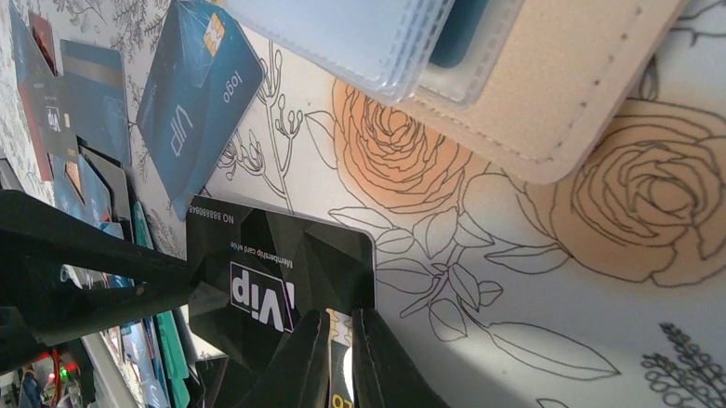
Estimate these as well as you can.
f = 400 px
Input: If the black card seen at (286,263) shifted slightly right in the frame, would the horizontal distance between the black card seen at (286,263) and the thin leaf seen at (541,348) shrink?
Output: yes
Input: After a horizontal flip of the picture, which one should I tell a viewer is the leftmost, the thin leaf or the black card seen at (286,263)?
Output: the thin leaf
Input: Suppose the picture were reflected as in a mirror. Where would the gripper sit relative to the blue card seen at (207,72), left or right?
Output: left
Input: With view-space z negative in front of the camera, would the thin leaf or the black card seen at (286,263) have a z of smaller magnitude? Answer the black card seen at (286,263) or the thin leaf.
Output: the thin leaf
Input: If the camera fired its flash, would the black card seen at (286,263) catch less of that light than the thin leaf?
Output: yes
